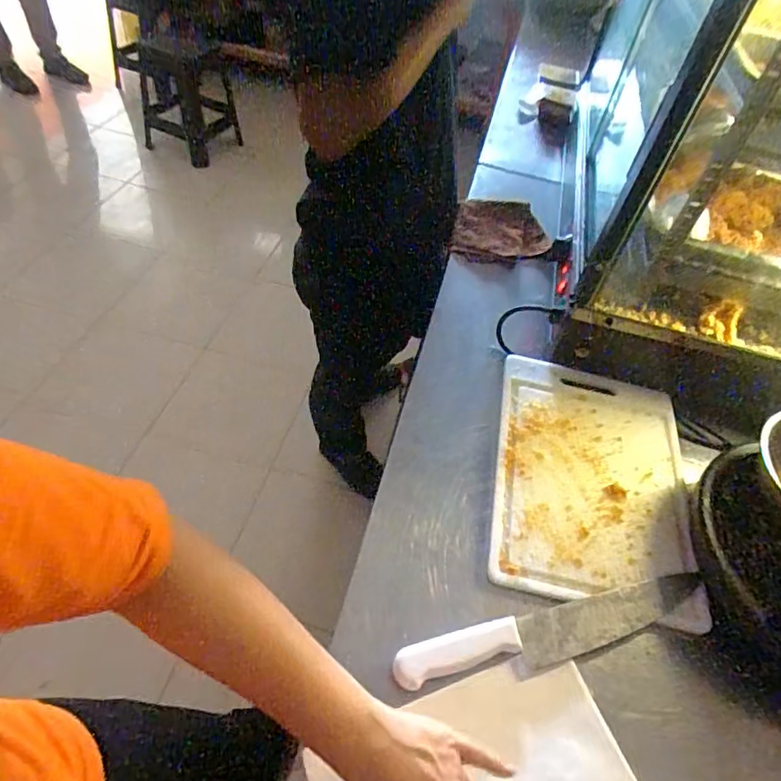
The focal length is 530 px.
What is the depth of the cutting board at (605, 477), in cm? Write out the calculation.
Edges: (559, 364), (559, 600)
Physical size across the view ≈ 29.7 cm
Apparent size = 600 - 364 = 236 px
Depth = focal length * physical size / apparent size = 530 * 29.7 / 236 = 66.7 cm
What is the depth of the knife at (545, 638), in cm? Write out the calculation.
Edges: (392, 664), (701, 586)
Physical size across the view ≈ 32.2 cm
Apparent size = sqrt((701 - 392)^2 + (664 - 586)^2) = 319 px
Depth = focal length * physical size / apparent size = 530 * 32.2 / 319 = 53.5 cm
